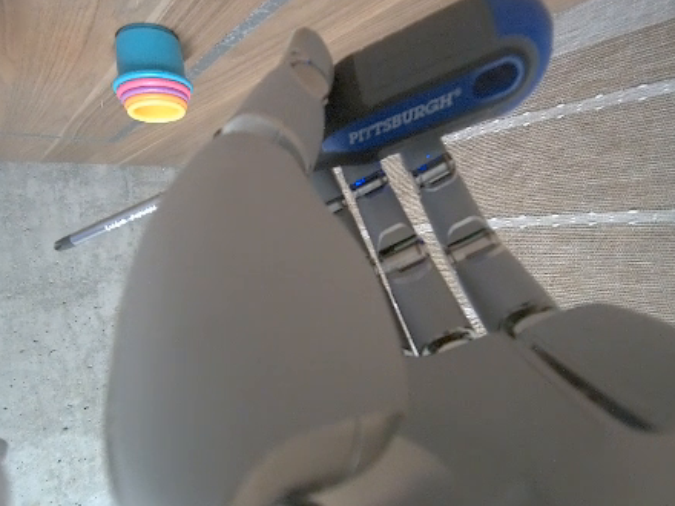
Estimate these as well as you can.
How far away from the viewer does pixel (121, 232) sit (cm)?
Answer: Roughly 81.9 centimeters.
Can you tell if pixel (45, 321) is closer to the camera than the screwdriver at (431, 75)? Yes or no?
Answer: No.
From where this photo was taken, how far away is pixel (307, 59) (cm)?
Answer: Roughly 10.4 centimeters.
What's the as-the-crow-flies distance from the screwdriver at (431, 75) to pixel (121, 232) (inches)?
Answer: Roughly 36.3 inches.
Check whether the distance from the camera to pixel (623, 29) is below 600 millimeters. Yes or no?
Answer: Yes.
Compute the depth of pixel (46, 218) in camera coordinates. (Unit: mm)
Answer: Roughly 703 millimeters.
